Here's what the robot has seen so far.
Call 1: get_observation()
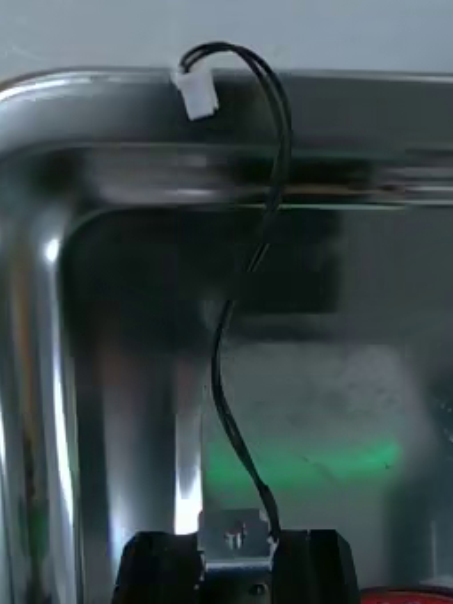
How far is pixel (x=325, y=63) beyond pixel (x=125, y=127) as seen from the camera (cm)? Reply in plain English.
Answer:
From the camera, pixel (x=325, y=63) is more distant than pixel (x=125, y=127) by 3cm.
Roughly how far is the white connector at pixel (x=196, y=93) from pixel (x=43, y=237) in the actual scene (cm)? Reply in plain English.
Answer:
In the real scene, the white connector at pixel (x=196, y=93) and pixel (x=43, y=237) are separated by 5cm, point to point.
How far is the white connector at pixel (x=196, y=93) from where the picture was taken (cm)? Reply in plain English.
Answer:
Relative to the camera, the white connector at pixel (x=196, y=93) sits at a depth of 11cm.
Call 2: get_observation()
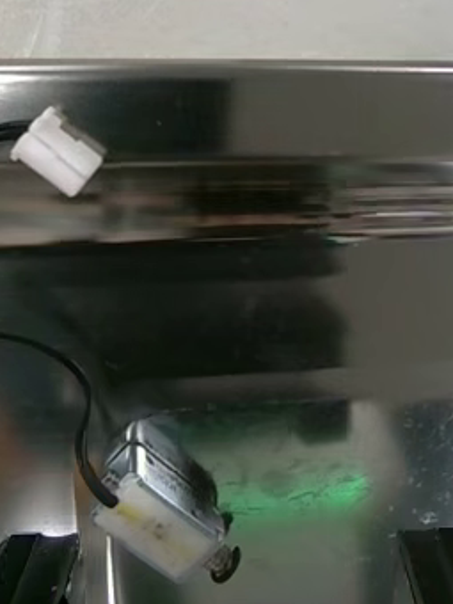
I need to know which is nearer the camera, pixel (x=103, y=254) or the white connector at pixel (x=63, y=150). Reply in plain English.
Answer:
In the comparison between pixel (x=103, y=254) and the white connector at pixel (x=63, y=150), the closer to the camera is the white connector at pixel (x=63, y=150).
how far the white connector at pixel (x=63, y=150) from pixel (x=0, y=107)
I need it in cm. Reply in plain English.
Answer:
The distance of the white connector at pixel (x=63, y=150) from pixel (x=0, y=107) is about 1cm.
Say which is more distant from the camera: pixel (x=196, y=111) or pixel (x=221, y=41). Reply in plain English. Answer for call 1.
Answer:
Of pixel (x=196, y=111) and pixel (x=221, y=41), the more remote from the camera is pixel (x=221, y=41).
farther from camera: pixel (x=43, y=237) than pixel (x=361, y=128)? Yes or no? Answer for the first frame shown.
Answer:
yes
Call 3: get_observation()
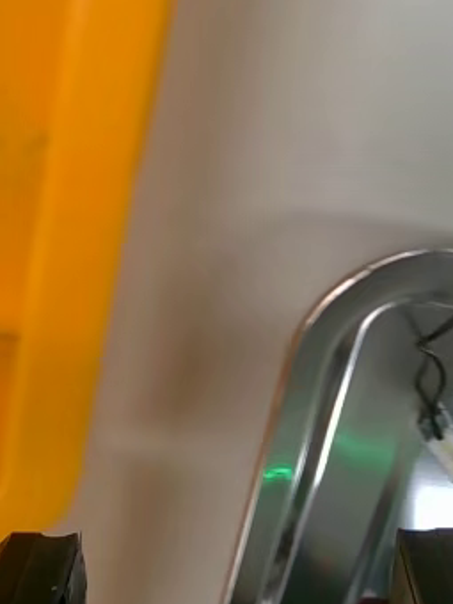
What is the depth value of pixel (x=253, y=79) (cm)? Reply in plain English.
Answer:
In camera coordinates, pixel (x=253, y=79) has a depth of 19cm.
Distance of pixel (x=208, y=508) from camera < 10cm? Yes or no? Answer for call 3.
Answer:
no
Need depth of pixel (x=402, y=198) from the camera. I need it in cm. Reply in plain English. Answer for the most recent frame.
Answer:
The distance between the lens and pixel (x=402, y=198) is 20cm.
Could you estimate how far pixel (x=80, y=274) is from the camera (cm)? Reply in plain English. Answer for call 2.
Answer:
The distance from the camera to pixel (x=80, y=274) is 11cm.
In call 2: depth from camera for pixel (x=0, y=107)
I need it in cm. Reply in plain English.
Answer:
Pixel (x=0, y=107) appears at a camera distance of 8cm.
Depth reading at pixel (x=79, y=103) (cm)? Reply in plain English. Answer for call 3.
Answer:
The camera is separated from pixel (x=79, y=103) by 13cm.
